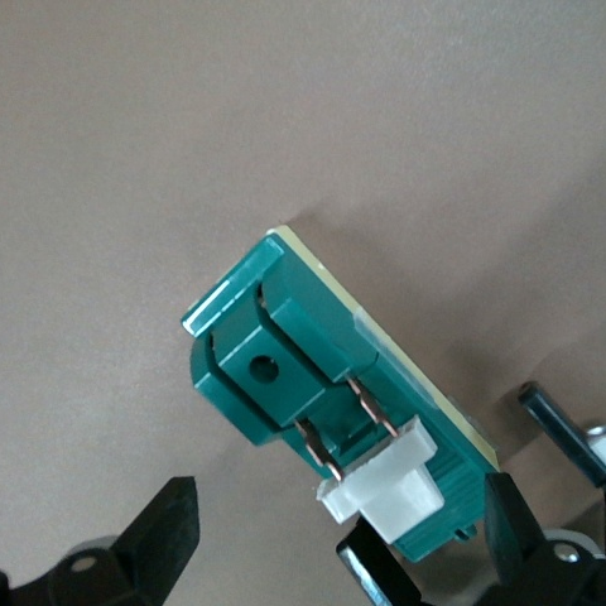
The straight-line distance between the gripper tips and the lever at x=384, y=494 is 0.02 metres.
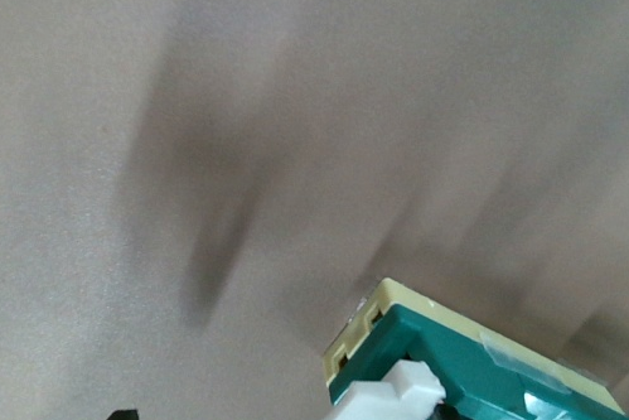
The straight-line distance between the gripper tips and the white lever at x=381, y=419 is 0.04 metres.
